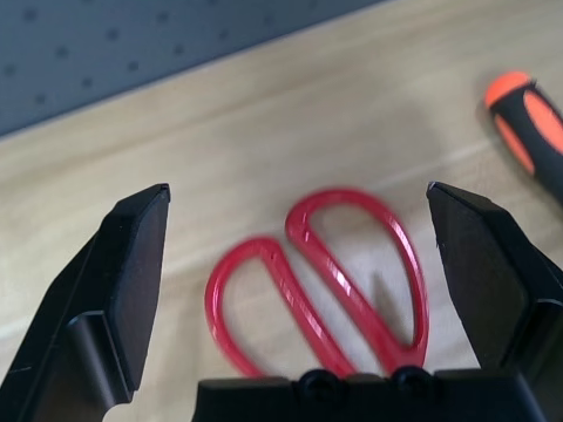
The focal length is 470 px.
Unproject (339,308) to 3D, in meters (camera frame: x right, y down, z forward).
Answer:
(0.026, 0.045, 0.214)

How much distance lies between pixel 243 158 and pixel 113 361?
0.161 m

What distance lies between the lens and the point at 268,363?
20.8 centimetres

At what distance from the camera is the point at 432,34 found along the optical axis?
25.0 cm

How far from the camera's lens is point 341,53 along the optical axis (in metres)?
0.251

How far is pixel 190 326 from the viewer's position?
0.708 feet

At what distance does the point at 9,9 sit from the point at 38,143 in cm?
8.4

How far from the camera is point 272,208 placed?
0.230m

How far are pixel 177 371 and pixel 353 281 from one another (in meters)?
0.088

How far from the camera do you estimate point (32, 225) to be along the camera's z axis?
23.4 centimetres

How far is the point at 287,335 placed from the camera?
0.211 m

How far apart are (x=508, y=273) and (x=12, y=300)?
0.723 feet

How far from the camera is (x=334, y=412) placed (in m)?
0.061

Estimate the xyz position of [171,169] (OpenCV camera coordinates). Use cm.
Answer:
(-5.7, -2.2, 23.9)

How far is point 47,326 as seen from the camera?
7.7 centimetres

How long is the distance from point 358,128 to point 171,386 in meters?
0.152

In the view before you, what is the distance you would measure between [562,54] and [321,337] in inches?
7.57

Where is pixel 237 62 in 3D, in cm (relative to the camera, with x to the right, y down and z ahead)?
(-2.4, -8.2, 25.3)
